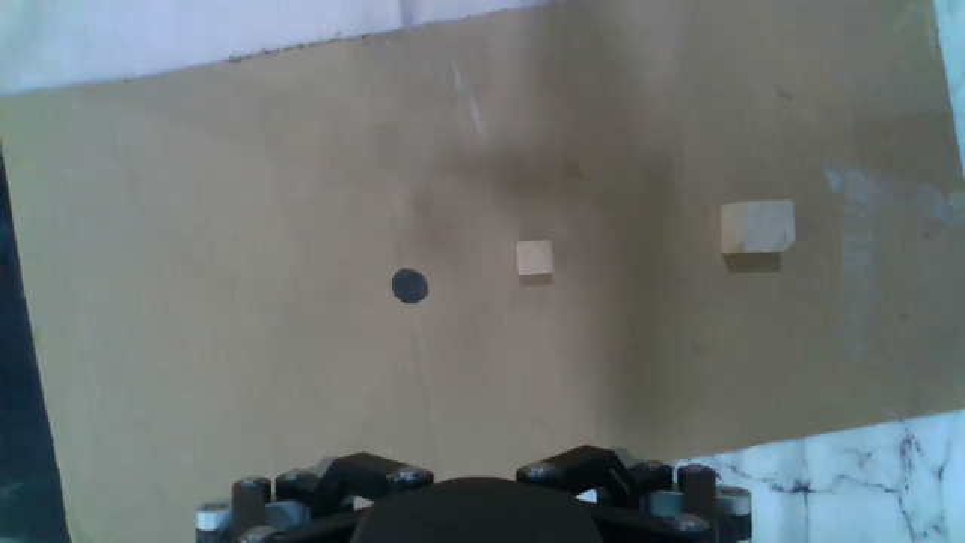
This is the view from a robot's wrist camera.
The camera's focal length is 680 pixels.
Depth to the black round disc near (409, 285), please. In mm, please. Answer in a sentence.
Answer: From where the picture was taken, the black round disc near (409, 285) is about 416 mm away.
